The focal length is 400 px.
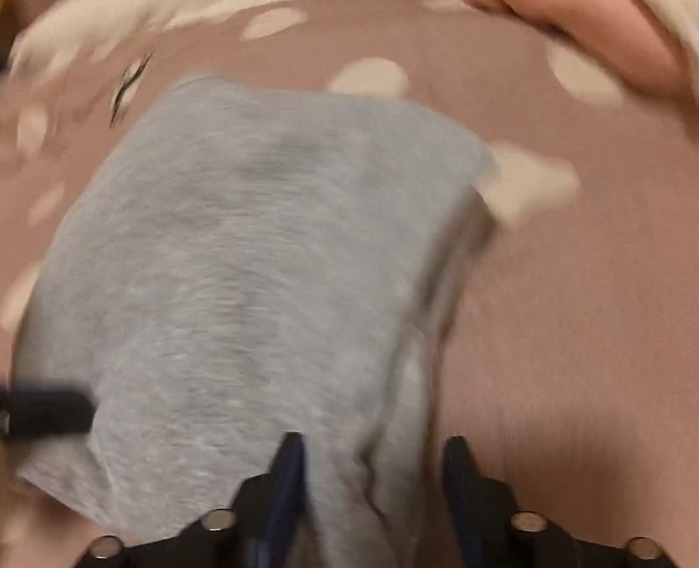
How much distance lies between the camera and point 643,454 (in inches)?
3.86

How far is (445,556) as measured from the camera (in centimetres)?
9.6

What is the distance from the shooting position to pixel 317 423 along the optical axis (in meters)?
0.109

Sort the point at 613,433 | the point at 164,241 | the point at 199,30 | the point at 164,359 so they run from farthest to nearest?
the point at 199,30, the point at 164,241, the point at 164,359, the point at 613,433

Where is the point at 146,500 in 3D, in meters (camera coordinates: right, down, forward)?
(-0.073, 0.071, 0.111)

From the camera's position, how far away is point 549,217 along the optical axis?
0.178 meters

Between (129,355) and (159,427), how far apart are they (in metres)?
0.035

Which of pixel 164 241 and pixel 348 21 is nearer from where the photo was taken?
pixel 164 241

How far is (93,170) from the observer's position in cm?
39.3

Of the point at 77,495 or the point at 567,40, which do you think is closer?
the point at 77,495

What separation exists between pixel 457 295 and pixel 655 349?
0.087 metres

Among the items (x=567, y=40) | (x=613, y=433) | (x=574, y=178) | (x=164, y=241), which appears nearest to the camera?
(x=613, y=433)

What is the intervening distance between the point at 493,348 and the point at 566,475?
54 mm

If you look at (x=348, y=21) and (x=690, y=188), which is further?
(x=348, y=21)

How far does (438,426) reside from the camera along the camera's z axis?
0.125 m

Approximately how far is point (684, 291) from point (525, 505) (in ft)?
0.410

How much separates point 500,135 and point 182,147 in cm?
18.9

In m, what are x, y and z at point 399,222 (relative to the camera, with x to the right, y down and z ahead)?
(0.018, -0.023, 0.148)

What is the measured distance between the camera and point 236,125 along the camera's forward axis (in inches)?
7.49

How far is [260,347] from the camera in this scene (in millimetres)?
127

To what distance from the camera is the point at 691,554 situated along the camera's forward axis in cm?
6.9

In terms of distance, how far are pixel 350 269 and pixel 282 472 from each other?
7.2 centimetres

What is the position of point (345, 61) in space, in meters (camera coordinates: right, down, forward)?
(-0.008, -0.212, 0.339)
